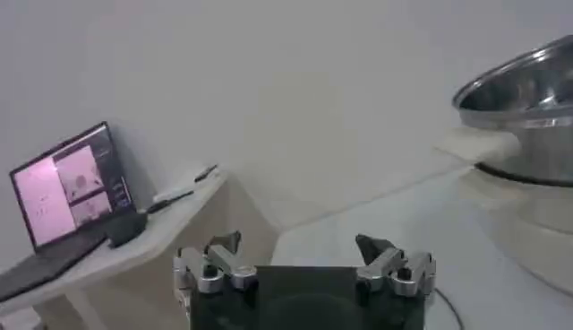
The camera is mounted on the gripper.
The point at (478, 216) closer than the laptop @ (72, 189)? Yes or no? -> Yes
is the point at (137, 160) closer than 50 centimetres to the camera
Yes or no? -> No
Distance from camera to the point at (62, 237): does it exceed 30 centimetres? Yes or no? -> Yes
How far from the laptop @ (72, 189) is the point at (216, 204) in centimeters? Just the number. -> 38.1
